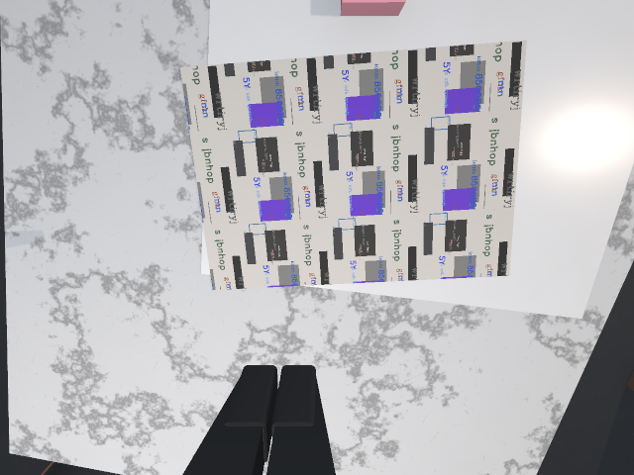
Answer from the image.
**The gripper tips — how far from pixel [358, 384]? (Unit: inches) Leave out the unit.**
12.6

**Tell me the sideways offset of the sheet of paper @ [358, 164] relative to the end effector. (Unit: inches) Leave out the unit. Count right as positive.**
1.8

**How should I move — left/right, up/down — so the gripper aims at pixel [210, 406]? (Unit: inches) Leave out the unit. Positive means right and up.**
-4.5, -9.0

